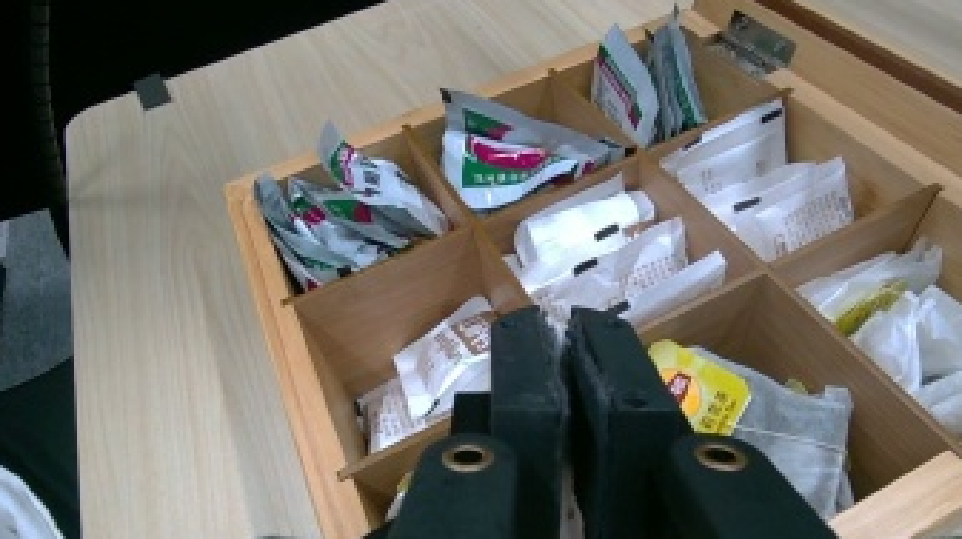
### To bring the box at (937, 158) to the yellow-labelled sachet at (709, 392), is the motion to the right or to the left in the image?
left

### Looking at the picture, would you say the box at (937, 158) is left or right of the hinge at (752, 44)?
right

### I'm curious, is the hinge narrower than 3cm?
yes

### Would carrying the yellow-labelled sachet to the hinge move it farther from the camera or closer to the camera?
farther

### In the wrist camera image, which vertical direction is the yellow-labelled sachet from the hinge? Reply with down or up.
down

